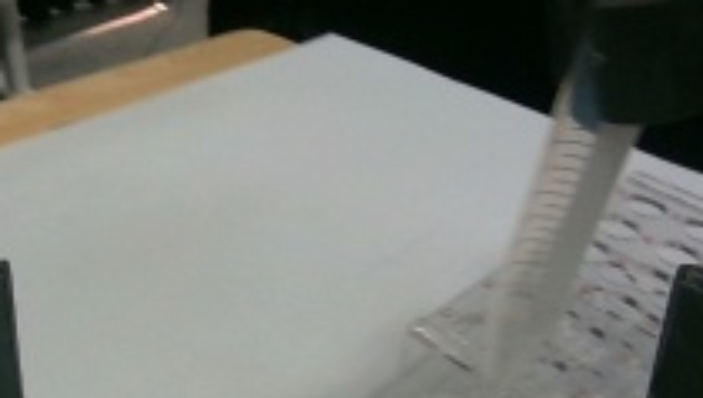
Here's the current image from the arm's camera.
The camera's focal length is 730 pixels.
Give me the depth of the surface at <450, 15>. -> 115.0 centimeters
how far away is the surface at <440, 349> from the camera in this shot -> 23.0 centimeters
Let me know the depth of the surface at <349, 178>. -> 44.8 centimeters
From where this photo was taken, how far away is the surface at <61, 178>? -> 41.3 centimeters
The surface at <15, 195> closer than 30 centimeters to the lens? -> No
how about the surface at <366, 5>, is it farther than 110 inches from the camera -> No
